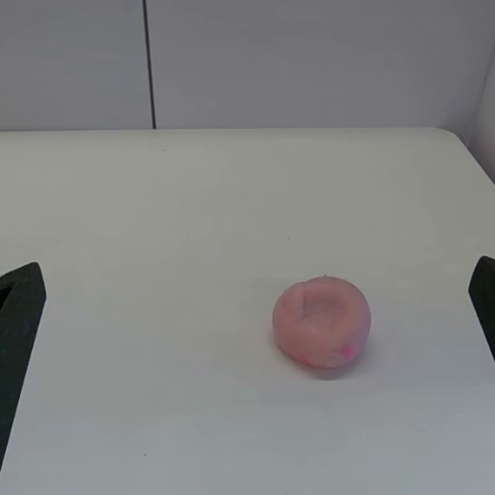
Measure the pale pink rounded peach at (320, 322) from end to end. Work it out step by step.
Physical span ≈ 5.8 cm
Edge pixels: (272, 322), (370, 322)
Apparent span = 370 - 272 = 98 px
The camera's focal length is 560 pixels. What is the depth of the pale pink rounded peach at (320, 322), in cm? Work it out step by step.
Depth = focal length * physical span / apparent span = 560 * 5.8 / 98 = 33.1 cm
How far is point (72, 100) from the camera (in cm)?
63.6
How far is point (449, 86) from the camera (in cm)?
60.8
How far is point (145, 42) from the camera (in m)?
0.592
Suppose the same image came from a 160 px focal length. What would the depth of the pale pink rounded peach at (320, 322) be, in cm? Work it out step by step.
Depth = focal length * physical span / apparent span = 160 * 5.8 / 98 = 9.5 cm
